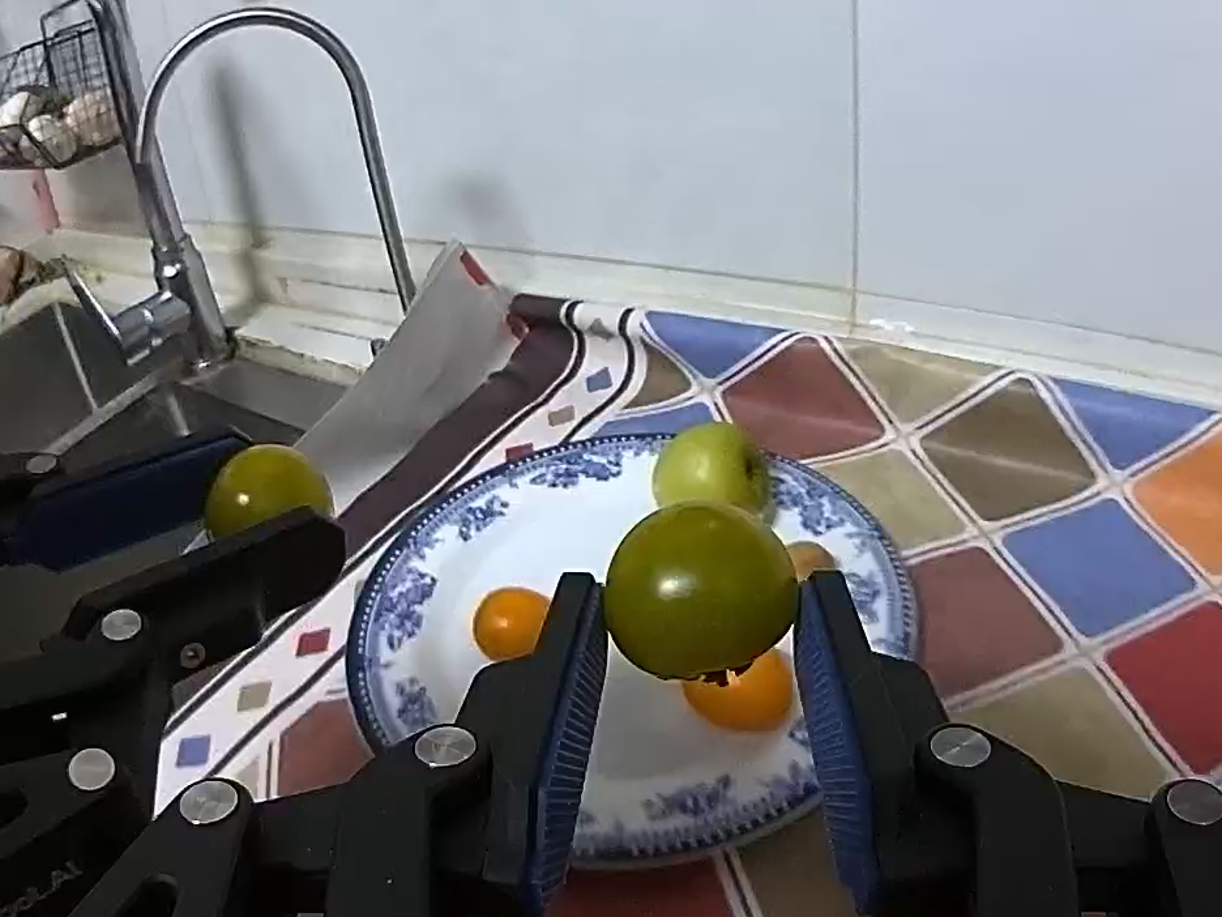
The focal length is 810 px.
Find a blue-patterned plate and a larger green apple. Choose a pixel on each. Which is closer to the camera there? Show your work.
Blue-patterned plate: pixel (676, 784), depth ≈ 23.6 cm
Larger green apple: pixel (713, 460), depth ≈ 32.3 cm
Depths: 23.6 < 32.3
Closer to the camera: blue-patterned plate
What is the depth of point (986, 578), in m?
0.31
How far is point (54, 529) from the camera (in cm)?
11.6
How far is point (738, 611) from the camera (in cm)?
11.3
